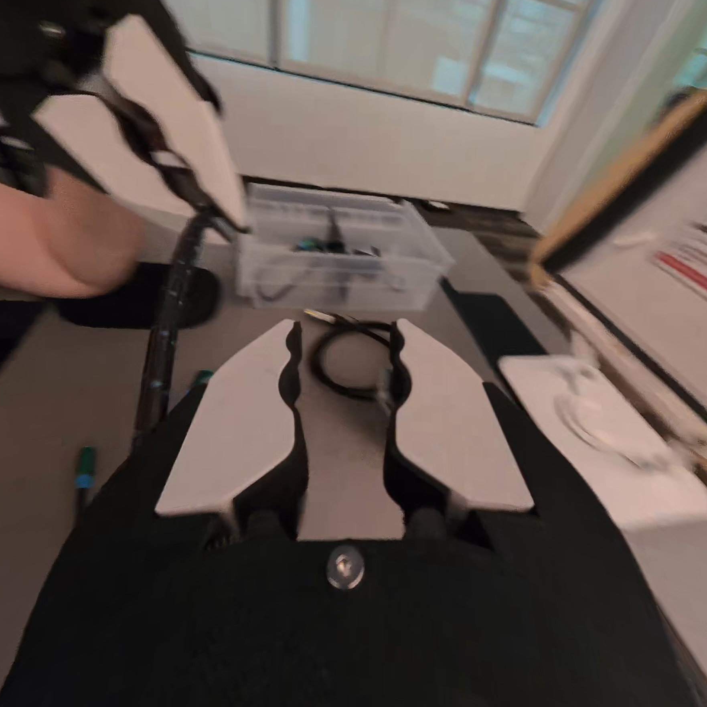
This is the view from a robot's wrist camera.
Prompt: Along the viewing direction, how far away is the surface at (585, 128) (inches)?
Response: The camera is 102 inches from the surface at (585, 128).

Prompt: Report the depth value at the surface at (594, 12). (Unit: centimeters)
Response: Estimated at 227 centimeters.

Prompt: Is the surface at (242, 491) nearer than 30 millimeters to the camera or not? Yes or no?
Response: no

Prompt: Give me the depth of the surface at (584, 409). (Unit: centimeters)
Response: 43 centimeters from the camera.

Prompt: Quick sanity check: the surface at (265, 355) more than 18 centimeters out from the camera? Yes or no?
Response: no

